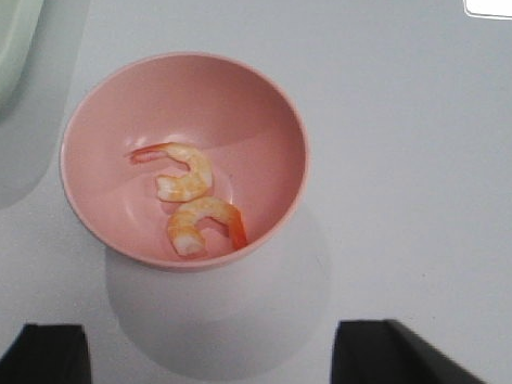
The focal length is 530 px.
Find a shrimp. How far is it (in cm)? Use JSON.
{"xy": [187, 187], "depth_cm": 33.2}
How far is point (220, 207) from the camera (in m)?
0.323
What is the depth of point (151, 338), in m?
0.307
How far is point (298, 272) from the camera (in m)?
0.322
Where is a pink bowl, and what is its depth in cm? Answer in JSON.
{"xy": [208, 102], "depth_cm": 33.2}
